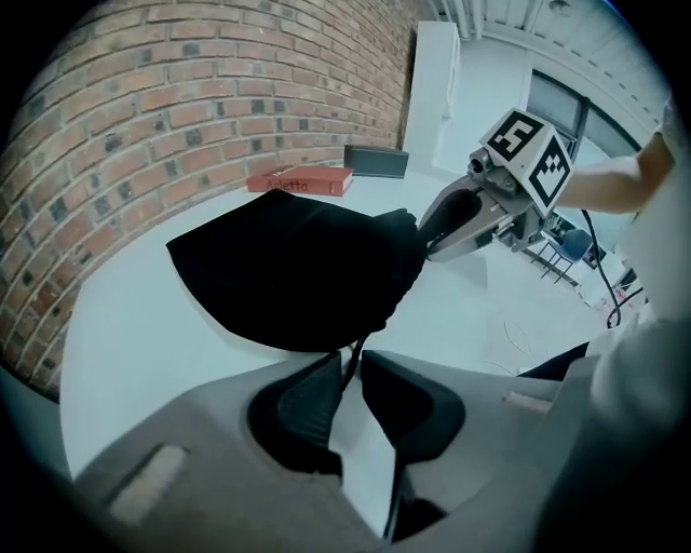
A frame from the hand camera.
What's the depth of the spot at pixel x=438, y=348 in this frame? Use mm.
119 mm
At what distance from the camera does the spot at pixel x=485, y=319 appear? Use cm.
14.0 cm
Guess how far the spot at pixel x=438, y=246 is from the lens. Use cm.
17.9 cm
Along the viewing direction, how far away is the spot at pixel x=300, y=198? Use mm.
295 mm
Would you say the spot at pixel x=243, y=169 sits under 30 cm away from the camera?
no
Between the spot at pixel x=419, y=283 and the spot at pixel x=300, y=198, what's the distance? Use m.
0.264 m
